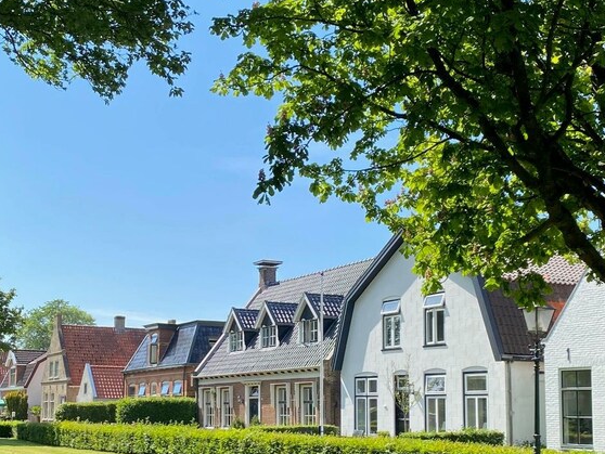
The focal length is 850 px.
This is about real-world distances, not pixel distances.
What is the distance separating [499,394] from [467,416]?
1771 mm

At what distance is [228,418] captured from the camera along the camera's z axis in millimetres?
42720

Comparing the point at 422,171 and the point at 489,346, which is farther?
the point at 489,346

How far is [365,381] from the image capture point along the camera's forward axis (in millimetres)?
33779

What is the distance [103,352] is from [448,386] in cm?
4055

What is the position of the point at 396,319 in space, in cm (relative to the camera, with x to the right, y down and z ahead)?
(357, 355, 3254)

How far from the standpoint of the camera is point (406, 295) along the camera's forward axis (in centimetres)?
3219

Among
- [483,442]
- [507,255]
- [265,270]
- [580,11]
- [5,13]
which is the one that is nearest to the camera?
[580,11]

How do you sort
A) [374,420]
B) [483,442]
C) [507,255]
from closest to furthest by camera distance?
[507,255] → [483,442] → [374,420]

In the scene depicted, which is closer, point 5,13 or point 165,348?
point 5,13

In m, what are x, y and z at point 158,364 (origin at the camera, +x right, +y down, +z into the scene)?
(-9.19, 8.82, 53.65)

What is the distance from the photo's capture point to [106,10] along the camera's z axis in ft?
34.8

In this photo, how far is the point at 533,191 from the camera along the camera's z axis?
11797 mm

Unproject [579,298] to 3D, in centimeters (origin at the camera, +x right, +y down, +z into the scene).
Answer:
(830, 219, 2587)

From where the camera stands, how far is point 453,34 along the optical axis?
9592mm

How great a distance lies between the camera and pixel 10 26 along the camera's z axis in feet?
36.7

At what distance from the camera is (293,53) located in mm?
11273

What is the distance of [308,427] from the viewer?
113 feet

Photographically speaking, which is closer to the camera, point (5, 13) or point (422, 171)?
point (5, 13)

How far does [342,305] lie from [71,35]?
26.9 meters

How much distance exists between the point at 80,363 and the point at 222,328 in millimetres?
18084

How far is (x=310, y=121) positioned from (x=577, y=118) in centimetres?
337

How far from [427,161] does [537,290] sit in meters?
2.57
